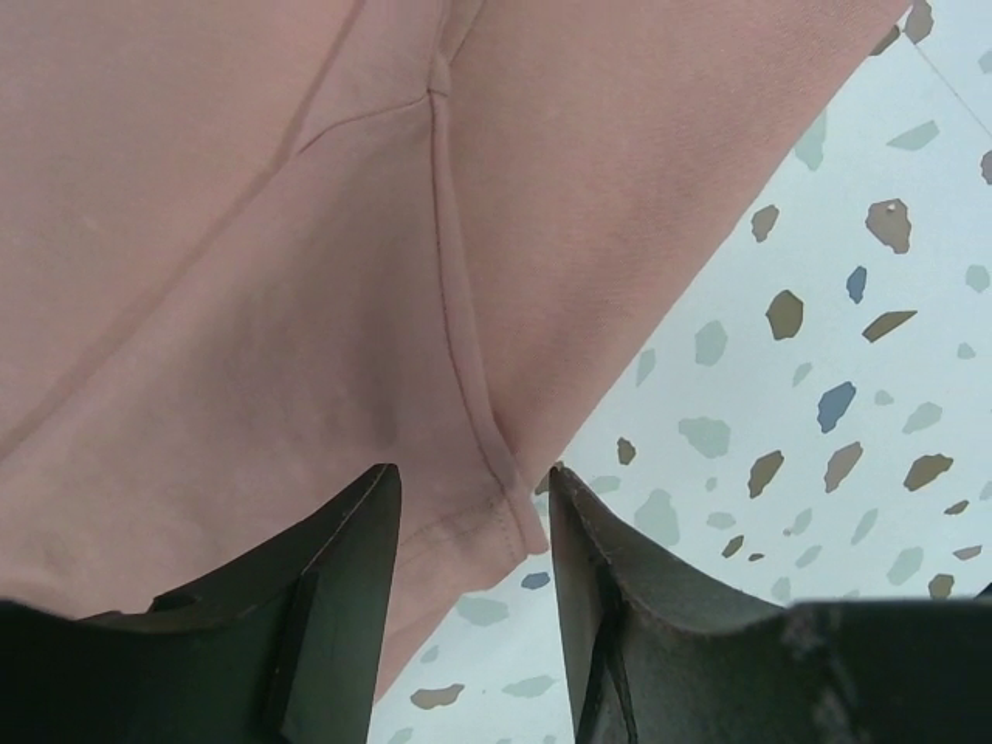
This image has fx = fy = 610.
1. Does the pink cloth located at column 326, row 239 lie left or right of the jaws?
left
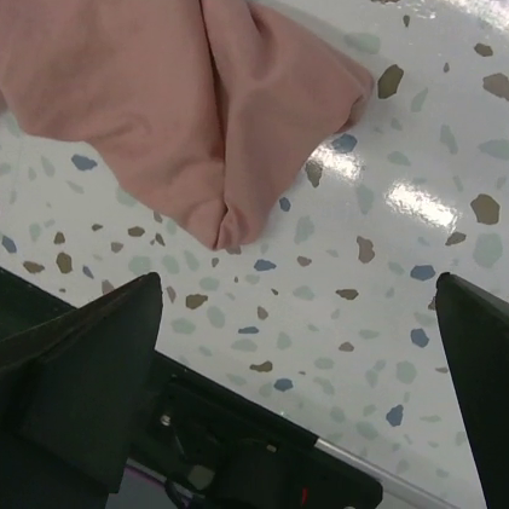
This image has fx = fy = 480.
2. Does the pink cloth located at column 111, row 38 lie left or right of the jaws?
left
